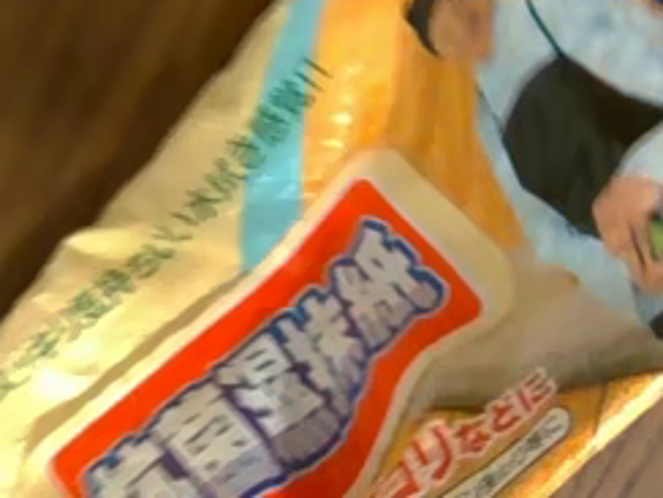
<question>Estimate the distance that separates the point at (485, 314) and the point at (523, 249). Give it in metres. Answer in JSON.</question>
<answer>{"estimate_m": 0.012}</answer>
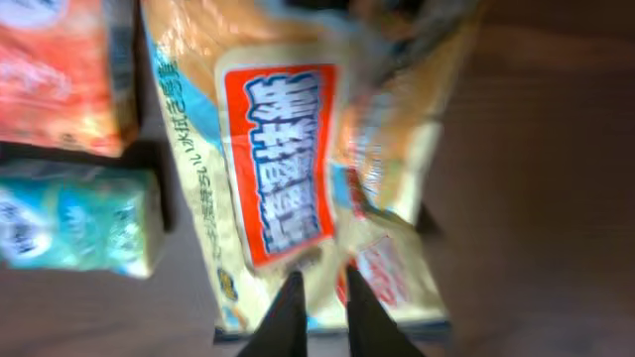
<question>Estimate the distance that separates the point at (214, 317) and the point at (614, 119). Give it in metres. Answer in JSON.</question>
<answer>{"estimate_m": 0.262}</answer>
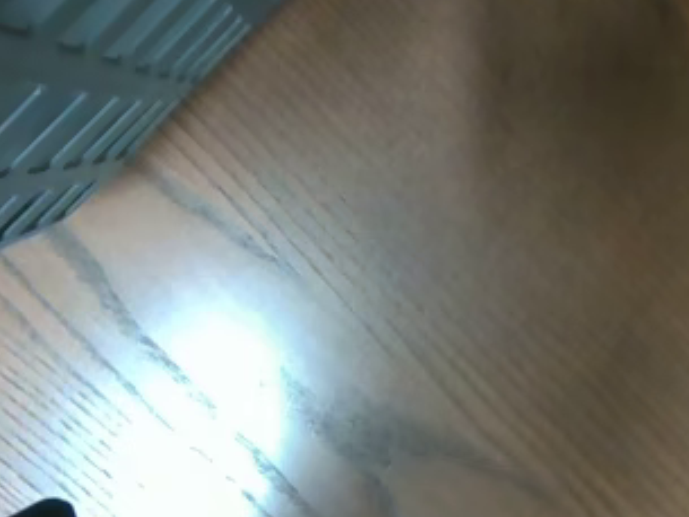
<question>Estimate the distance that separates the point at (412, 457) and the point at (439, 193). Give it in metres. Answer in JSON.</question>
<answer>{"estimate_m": 0.115}</answer>
